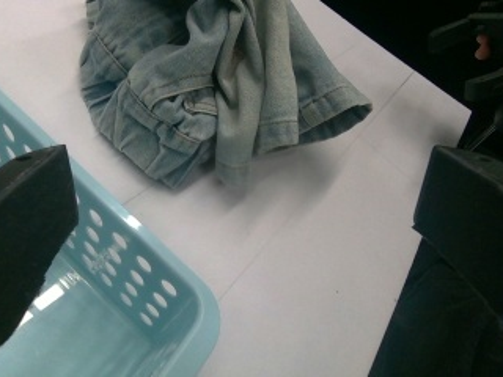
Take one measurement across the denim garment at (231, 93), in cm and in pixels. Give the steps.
Actual span ≈ 21.9 cm
Opposite edges: (82, 93), (360, 93)
Span in the image = 360 − 82 = 278 px
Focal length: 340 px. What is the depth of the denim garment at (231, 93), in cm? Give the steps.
Depth = focal length × actual span ÷ span in the image = 340 × 21.9 ÷ 278 = 26.8 cm
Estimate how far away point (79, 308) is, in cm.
19.0
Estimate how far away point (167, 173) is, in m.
0.248
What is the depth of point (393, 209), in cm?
33.4
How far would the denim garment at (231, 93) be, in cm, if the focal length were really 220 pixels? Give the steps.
Depth = focal length × actual span ÷ span in the image = 220 × 21.9 ÷ 278 = 17.3 cm
